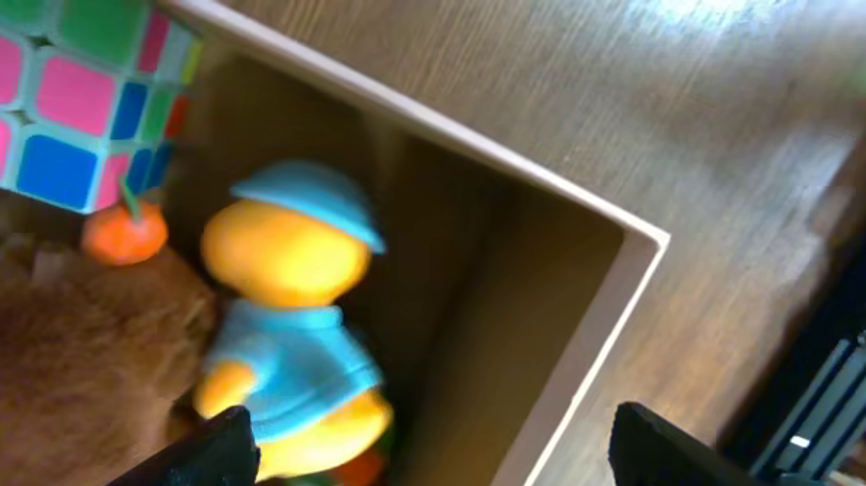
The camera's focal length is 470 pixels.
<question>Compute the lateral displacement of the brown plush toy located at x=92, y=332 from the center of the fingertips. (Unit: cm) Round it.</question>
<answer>9 centimetres to the left</answer>
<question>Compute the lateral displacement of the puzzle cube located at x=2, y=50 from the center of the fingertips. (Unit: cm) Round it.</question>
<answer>10 centimetres to the left</answer>
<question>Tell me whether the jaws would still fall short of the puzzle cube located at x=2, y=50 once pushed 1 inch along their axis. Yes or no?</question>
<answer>yes</answer>
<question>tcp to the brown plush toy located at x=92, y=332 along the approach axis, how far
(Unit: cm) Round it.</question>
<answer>approx. 3 centimetres</answer>
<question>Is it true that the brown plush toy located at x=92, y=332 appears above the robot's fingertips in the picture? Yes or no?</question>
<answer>yes</answer>
